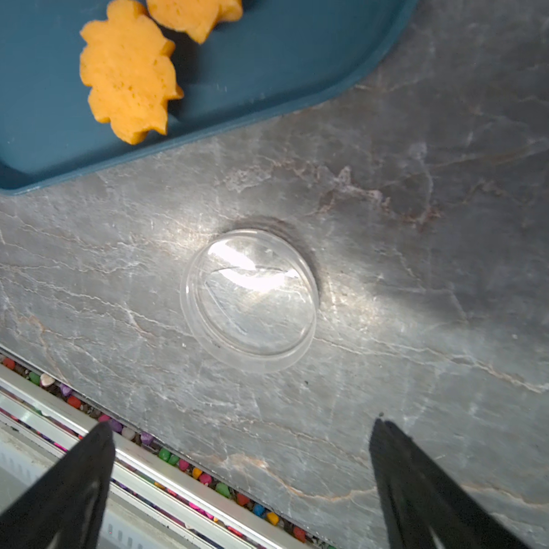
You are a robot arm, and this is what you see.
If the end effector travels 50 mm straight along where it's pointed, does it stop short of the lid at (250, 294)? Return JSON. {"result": true}
